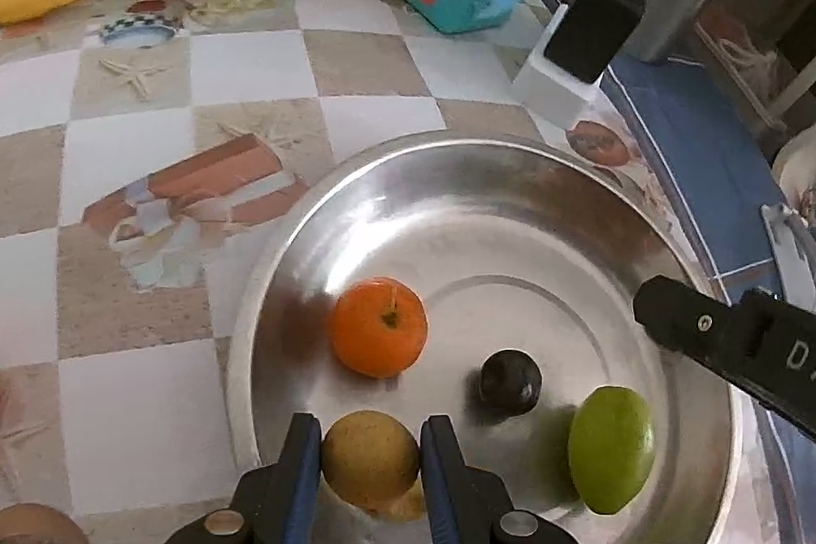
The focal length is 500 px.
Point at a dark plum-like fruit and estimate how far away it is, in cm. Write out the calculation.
Position in the image: (510, 384)
Endpoints: (509, 350), (509, 415)
Size in pixels = 415 - 350 = 65 px
True size ≈ 2.5 cm
Distance = focal length * true size / size in pixels = 500 * 2.5 / 65 = 19.2 cm
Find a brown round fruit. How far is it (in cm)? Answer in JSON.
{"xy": [371, 469], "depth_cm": 10.8}
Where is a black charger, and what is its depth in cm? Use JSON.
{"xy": [591, 29], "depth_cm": 23.3}
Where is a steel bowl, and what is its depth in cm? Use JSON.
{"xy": [518, 179], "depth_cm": 22.8}
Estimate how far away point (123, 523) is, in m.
0.15
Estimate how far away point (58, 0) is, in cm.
23.0
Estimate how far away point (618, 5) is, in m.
0.21
